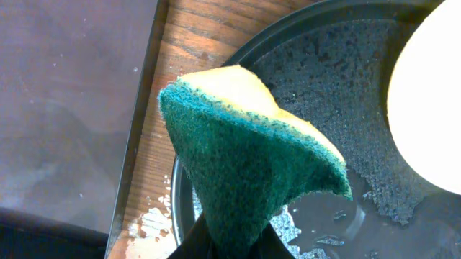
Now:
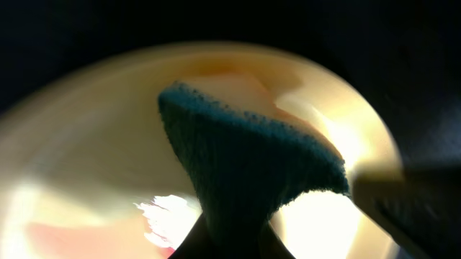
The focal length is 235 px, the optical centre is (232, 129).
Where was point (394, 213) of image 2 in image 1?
moved
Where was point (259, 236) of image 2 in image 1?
on the gripper
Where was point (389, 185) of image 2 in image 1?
moved
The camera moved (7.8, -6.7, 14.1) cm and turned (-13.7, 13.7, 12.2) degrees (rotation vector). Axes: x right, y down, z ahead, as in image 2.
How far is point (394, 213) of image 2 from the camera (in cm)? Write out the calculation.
In image 1: it moved, so can't triangulate
Depth ≈ 10.0 cm
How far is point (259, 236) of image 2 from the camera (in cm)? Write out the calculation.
In image 1: it moves with the camera, so can't triangulate
Depth ≈ 6.5 cm
